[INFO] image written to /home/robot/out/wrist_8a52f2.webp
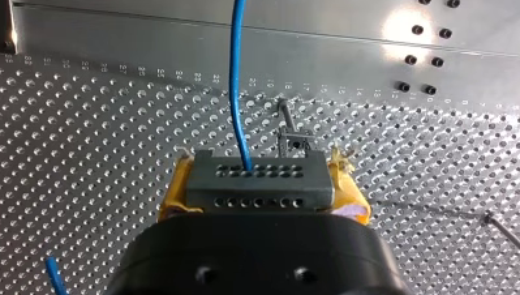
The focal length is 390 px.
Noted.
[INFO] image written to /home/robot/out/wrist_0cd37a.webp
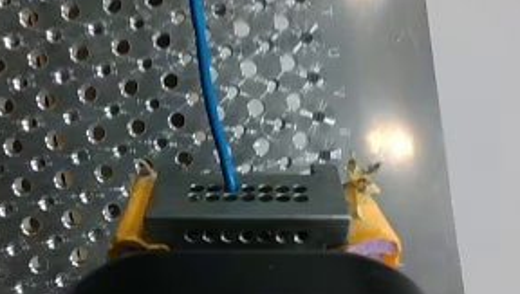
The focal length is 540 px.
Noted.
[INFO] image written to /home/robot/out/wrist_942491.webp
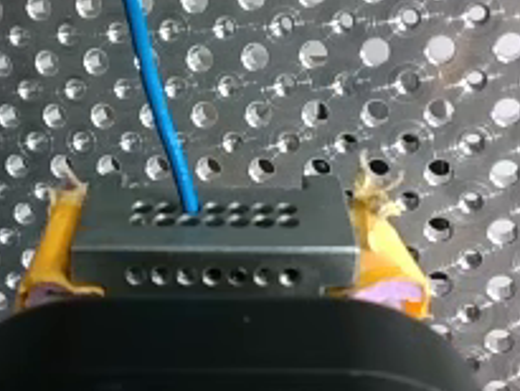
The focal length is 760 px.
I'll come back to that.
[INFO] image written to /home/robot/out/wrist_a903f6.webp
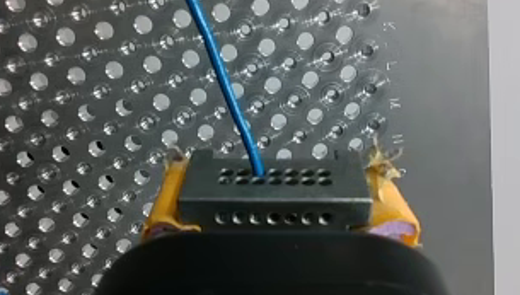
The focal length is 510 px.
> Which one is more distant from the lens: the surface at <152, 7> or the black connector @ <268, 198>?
The surface at <152, 7>, I'd say.
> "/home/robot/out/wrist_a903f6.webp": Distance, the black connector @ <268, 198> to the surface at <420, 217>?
Roughly 20.0 cm in a straight line.
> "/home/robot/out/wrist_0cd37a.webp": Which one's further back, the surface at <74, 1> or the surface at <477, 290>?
The surface at <477, 290> is further.
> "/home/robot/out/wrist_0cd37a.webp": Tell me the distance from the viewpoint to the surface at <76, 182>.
It's about 26.6 cm away.
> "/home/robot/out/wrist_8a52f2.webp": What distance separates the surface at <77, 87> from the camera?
Its depth is about 42.6 cm.
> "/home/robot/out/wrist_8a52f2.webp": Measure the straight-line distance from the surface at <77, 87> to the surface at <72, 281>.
I get 26.6 cm.
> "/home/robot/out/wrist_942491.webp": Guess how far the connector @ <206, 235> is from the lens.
I'd estimate 11.3 cm.
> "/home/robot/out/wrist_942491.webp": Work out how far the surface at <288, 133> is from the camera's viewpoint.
About 26.1 cm.
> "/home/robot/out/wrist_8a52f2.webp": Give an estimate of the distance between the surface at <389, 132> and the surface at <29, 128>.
41.1 cm
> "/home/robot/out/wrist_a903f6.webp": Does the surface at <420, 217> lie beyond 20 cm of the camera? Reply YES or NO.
YES.
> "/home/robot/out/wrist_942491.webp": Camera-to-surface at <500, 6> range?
23.2 cm from the camera.
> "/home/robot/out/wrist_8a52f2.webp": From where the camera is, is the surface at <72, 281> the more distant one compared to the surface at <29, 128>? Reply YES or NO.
YES.
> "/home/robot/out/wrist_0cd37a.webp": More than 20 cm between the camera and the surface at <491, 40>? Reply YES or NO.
YES.
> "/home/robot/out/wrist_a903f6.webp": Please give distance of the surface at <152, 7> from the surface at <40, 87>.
It comes to 7.4 cm.
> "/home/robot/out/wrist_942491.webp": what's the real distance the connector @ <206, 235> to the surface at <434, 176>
15.8 cm
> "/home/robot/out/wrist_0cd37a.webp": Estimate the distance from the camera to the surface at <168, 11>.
Around 26.5 cm.
